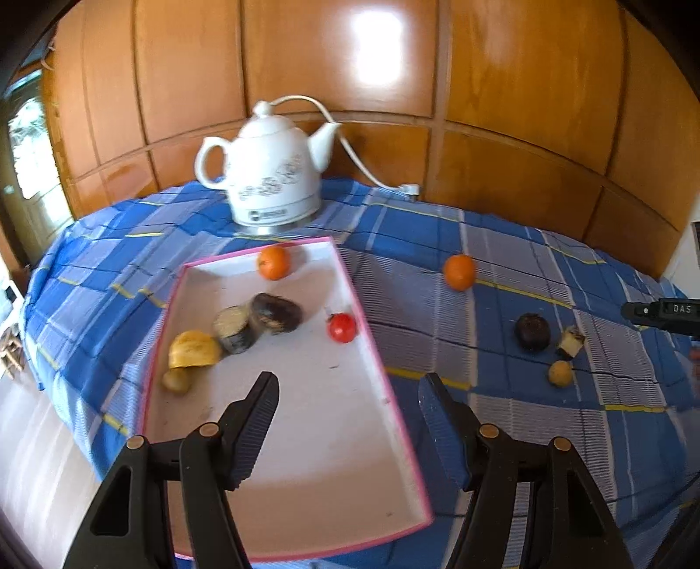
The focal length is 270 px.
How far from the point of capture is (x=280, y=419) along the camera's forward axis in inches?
7.22

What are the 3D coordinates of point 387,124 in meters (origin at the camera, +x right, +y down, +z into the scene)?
(0.072, -0.327, 0.402)

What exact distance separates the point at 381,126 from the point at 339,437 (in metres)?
0.48

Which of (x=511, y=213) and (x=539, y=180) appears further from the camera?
(x=511, y=213)

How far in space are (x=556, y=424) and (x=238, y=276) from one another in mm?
372

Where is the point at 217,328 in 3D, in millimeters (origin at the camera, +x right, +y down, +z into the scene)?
(-112, 20, 212)

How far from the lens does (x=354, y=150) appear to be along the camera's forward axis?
45.5cm

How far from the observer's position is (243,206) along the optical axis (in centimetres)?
35.2

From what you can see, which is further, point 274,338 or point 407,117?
point 407,117

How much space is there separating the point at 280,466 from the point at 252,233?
327 mm

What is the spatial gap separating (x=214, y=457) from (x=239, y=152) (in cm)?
37.3

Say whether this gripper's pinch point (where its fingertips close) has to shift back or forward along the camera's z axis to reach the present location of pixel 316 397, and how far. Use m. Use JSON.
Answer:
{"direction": "forward", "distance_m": 0.066}

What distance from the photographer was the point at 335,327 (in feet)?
0.73

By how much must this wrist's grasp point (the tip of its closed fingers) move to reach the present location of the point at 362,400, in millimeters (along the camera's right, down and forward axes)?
(11, 37, 65)

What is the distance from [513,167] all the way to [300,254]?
0.42 meters

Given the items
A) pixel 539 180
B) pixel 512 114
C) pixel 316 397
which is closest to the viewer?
pixel 316 397

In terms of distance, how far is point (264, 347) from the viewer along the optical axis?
230 millimetres

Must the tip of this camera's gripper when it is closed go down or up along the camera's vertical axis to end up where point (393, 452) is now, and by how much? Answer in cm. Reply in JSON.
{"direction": "down", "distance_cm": 6.7}

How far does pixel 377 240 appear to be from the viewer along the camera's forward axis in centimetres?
35.2

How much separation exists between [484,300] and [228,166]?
390 mm

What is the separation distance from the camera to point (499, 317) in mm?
264

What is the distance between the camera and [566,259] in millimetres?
355

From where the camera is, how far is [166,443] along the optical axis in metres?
0.07

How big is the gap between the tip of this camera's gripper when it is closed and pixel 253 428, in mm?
60

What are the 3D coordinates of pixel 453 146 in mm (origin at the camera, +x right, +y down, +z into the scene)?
(192, -287, 398)

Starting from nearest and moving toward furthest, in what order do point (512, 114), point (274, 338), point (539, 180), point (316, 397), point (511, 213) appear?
point (316, 397), point (274, 338), point (512, 114), point (539, 180), point (511, 213)
